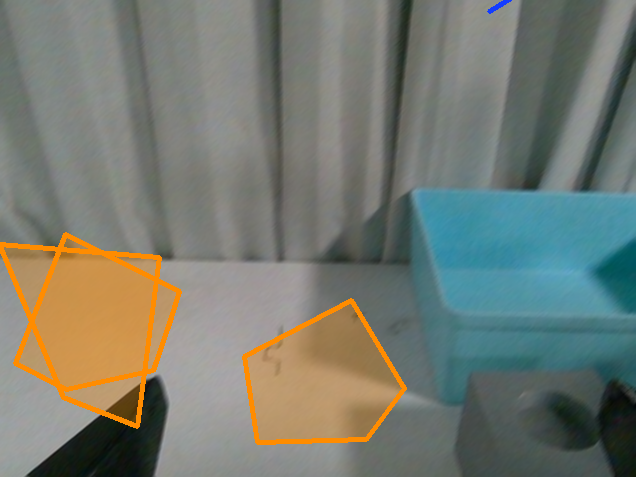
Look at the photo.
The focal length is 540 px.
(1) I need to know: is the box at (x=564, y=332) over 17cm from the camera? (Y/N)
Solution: Y
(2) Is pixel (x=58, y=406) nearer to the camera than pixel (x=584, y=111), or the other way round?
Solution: pixel (x=58, y=406)
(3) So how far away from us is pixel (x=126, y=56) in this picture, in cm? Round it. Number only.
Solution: 54
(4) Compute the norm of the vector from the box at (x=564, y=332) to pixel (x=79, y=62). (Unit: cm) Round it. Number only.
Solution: 50
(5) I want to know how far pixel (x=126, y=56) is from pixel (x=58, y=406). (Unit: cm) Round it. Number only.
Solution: 34
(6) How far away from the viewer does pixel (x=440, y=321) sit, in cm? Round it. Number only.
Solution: 41
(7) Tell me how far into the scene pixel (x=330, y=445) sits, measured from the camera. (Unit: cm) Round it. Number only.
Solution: 41
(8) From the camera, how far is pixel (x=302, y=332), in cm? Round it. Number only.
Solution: 53
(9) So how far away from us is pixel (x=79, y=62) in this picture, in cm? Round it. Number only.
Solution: 53
